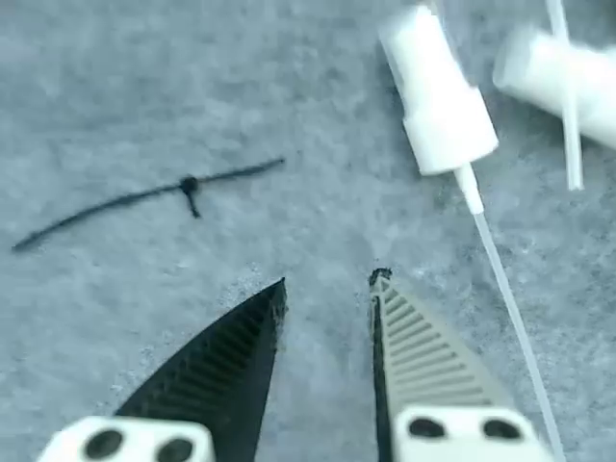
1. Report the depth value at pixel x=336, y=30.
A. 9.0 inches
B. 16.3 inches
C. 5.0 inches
C.
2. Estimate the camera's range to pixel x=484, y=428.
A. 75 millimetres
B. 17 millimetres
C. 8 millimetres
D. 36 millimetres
A.
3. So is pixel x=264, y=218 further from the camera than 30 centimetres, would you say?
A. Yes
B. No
B.
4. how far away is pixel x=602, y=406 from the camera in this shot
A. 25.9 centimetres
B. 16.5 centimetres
B.
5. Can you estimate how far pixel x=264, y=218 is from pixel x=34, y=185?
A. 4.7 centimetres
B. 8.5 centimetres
B.
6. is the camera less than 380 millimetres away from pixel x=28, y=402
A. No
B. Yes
B.
